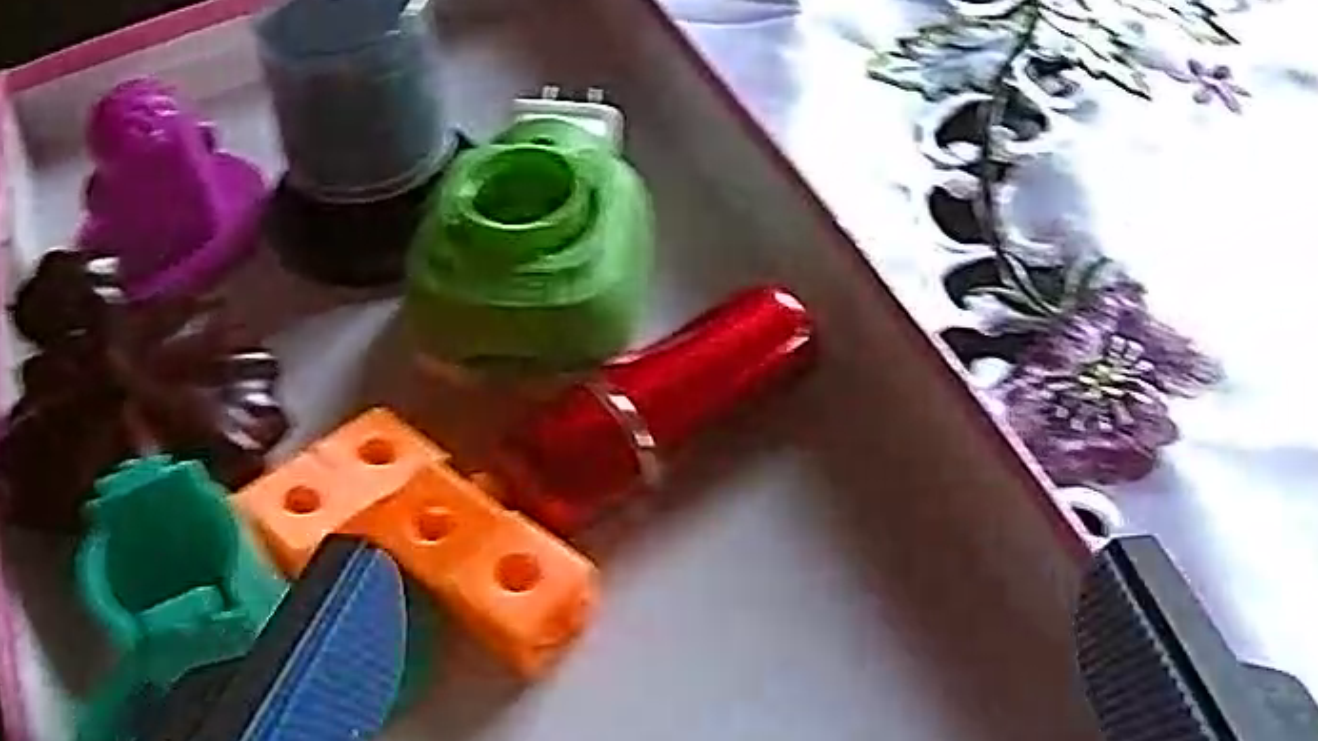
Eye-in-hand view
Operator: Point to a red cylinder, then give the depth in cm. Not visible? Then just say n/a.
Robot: (661, 400), 23.0 centimetres
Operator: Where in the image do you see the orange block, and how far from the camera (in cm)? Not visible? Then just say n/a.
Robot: (433, 543), 20.7 centimetres
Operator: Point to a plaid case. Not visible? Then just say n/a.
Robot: n/a
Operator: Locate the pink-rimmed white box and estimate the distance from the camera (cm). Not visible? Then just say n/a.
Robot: (918, 353), 23.7 centimetres
